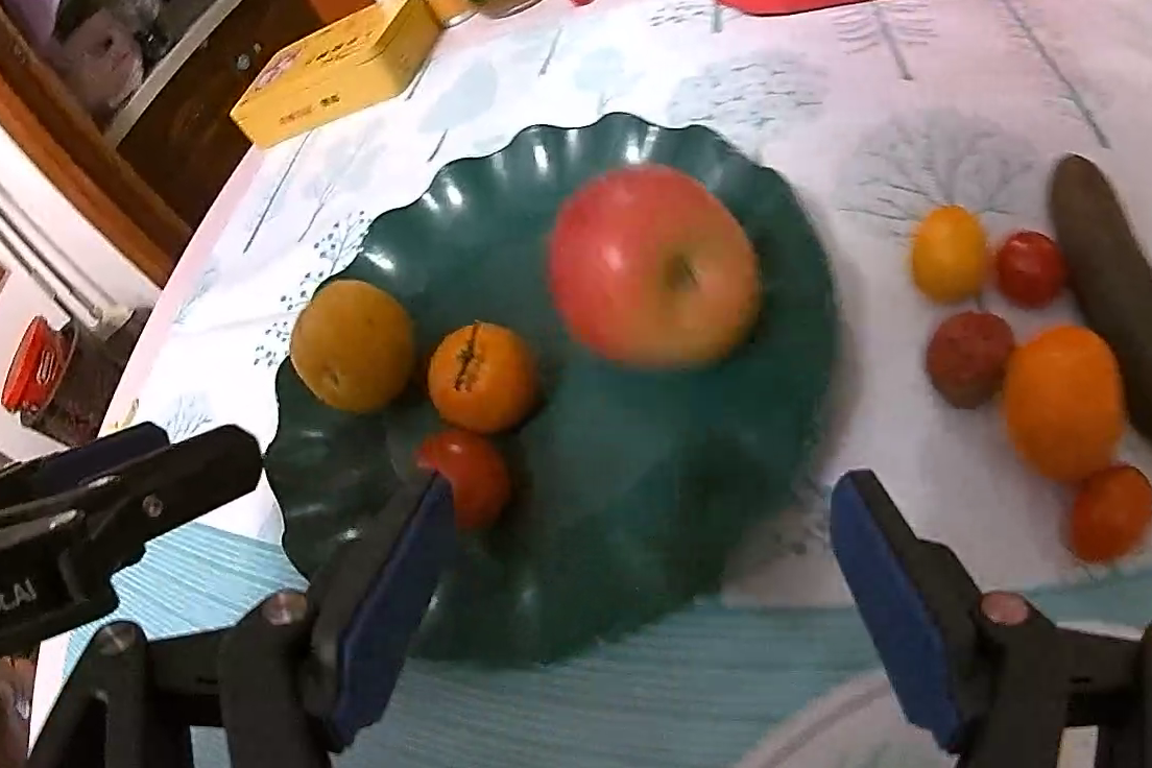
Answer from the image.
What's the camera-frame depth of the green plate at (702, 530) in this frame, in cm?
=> 17.7cm
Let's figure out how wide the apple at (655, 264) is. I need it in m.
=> 0.070m
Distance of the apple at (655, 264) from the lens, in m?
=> 0.195m
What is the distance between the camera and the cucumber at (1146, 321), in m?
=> 0.156m
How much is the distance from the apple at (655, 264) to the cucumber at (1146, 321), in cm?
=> 16.1cm
